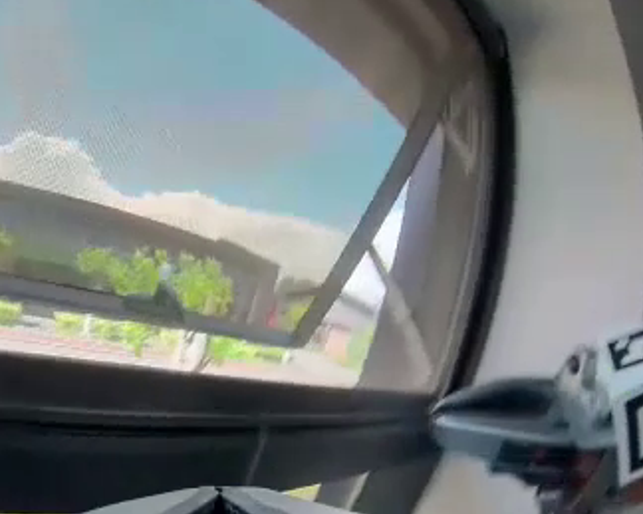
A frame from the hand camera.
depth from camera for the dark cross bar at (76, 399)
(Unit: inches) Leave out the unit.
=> 4.7
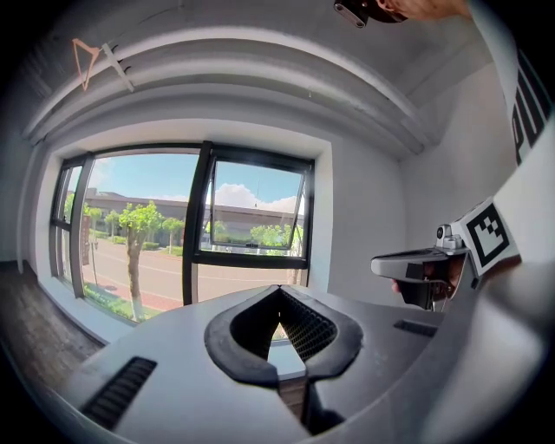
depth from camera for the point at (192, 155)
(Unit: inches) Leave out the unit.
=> 36.1
